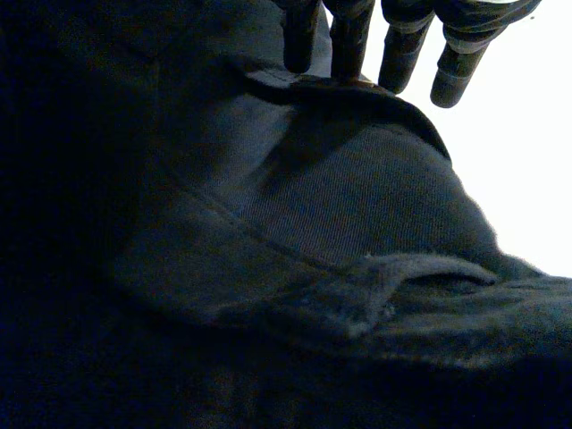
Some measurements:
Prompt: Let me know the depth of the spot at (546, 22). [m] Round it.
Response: 0.44 meters

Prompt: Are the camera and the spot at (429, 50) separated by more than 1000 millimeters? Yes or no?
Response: no

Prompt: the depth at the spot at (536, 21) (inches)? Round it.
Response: 18 inches

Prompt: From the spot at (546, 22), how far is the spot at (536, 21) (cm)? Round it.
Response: 1 centimeter

